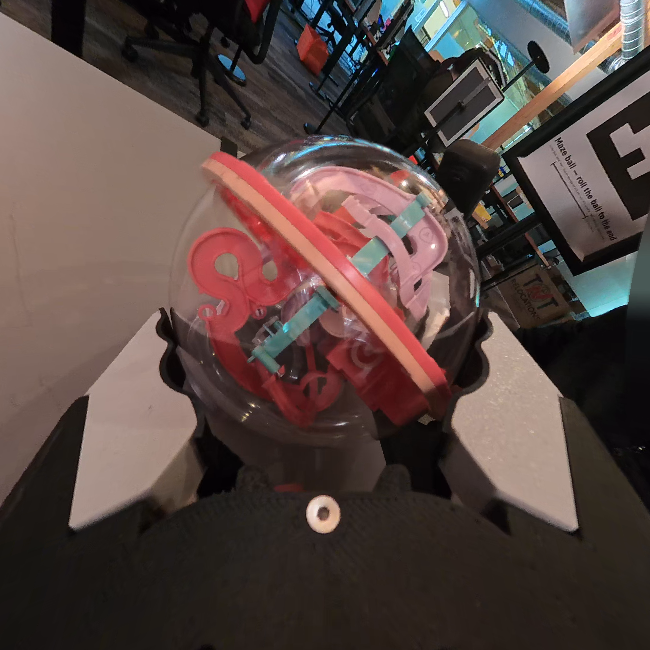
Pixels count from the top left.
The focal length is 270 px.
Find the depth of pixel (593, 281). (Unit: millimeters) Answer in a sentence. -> From the viewpoint of this photo, pixel (593, 281) is 4324 millimeters away.
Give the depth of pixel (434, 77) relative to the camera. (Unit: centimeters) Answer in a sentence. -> The estimated depth of pixel (434, 77) from the camera is 163.3 centimeters.
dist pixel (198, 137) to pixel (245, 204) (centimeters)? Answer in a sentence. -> Measured point to point, pixel (198, 137) and pixel (245, 204) are 29.6 centimeters apart.
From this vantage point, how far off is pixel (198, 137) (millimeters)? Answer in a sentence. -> Along the camera's viewing axis, pixel (198, 137) is 299 millimeters out.
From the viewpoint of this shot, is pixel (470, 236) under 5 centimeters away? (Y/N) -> N
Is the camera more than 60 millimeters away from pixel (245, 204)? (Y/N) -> Y
